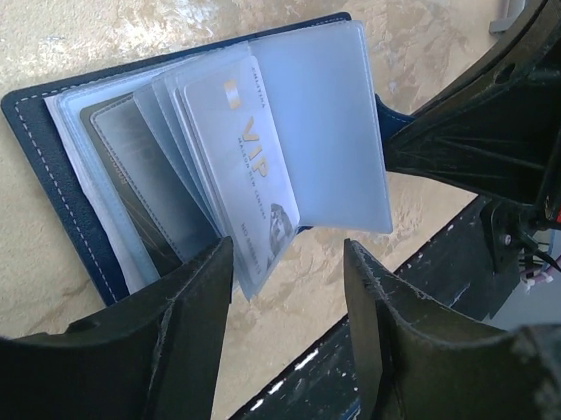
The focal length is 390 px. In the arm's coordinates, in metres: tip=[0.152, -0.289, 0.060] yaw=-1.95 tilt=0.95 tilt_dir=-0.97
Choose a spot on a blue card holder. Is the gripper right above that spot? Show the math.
Blue card holder: pixel (25, 110)
Where the gripper would land: (262, 238)
Error right in the picture ≈ -0.077 m
Error up in the picture ≈ 0.050 m
Picture right, in the arm's axes = (cos(yaw), sin(yaw)) = (cos(-1.95), sin(-1.95)) = (-0.370, -0.929)
Picture up, in the arm's axes = (-sin(yaw), cos(yaw)) = (0.929, -0.370)
Move = error right × picture right + error up × picture up = -0.077 × (-0.370, -0.929) + 0.050 × (0.929, -0.370) = (0.075, 0.053) m
Target = tip + move = (0.152, -0.289) + (0.075, 0.053) = (0.227, -0.236) m
Length of the move = √(0.075² + 0.053²) = 0.092 m
Lined up (within 0.02 m)? 0.092 ≥ 0.02, so no
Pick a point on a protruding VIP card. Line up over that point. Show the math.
Protruding VIP card: pixel (227, 102)
Where the gripper would land: (262, 238)
Error right in the picture ≈ -0.016 m
Error up in the picture ≈ 0.055 m
Picture right, in the arm's axes = (cos(yaw), sin(yaw)) = (cos(-1.95), sin(-1.95)) = (-0.370, -0.929)
Picture up, in the arm's axes = (-sin(yaw), cos(yaw)) = (0.929, -0.370)
Move = error right × picture right + error up × picture up = -0.016 × (-0.370, -0.929) + 0.055 × (0.929, -0.370) = (0.057, -0.005) m
Target = tip + move = (0.152, -0.289) + (0.057, -0.005) = (0.209, -0.294) m
Length of the move = √(0.057² + (-0.005)²) = 0.057 m
Lined up to begin with (within 0.02 m)? 0.057 ≥ 0.02, so no
